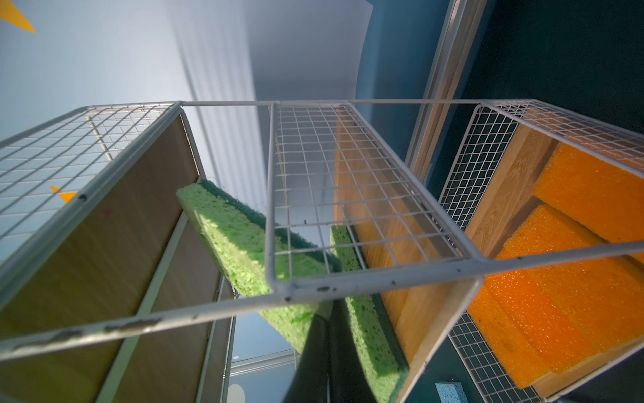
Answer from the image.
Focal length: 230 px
### nearer the camera? the point at <426, 72> or the point at <414, 351>
Answer in JSON.
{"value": "point at <414, 351>"}

### nearer the camera? the point at <320, 321> or the point at <394, 41>
Answer in JSON.
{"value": "point at <320, 321>"}

### Less than 17 centimetres between the lens and the point at <237, 54>? Answer in JSON.
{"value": false}

### Not the pixel distance, the real one: how far is the point at <505, 153> from the point at <493, 351>? In cm, please. No need to be exact. Answer in JSON.
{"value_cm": 27}

### depth from camera for the point at <493, 351>
In cm, please. No need to be exact. Answer in JSON.
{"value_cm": 33}

### Report the depth value at the point at <505, 153>. In cm, please. No need to be exact. Answer in JSON.
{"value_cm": 31}

### What's the 3D distance the point at <320, 321> to the point at <237, 54>? In cm, please. No need to be exact. Answer in JSON.
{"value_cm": 32}

